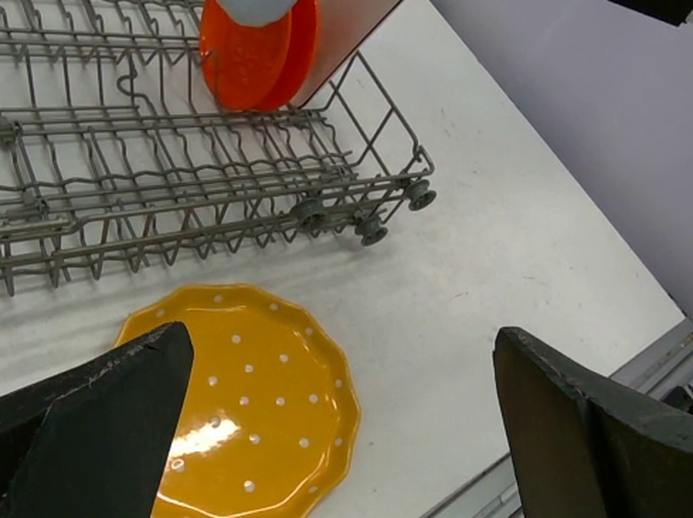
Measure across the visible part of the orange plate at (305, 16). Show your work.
Actual size ≈ 10.9 cm
Edges: (274, 109), (315, 1)
Apparent size = √((315 - 274)² + (109 - 1)²) = 116 px
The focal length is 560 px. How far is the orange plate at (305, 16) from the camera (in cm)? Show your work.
Distance from the camera = focal length · actual size / apparent size = 560 · 10.9 / 116 = 52.6 cm
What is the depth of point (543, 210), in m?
0.750
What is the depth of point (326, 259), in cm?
54.5
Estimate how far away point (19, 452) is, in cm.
7.7
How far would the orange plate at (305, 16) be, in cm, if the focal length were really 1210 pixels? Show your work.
Distance from the camera = focal length · actual size / apparent size = 1210 · 10.9 / 116 = 113.7 cm
